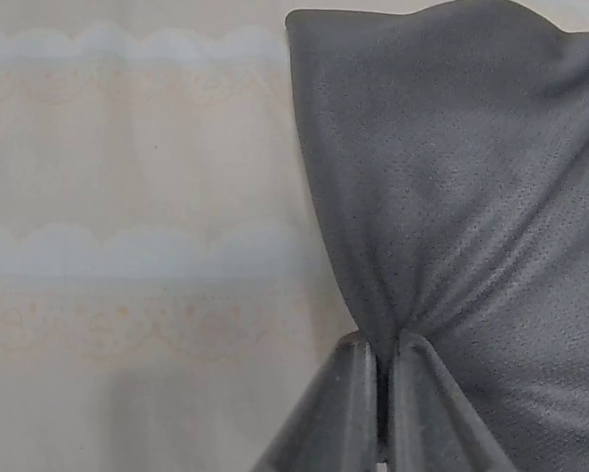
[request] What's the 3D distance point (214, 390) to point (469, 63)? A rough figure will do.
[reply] 132 mm.
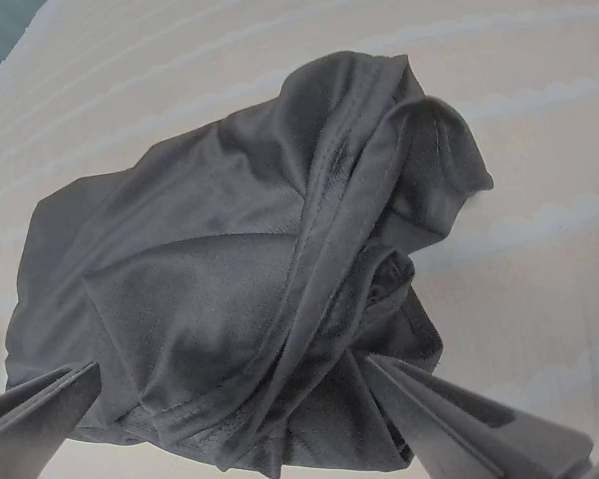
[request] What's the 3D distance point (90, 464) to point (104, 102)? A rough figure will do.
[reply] 337 mm.
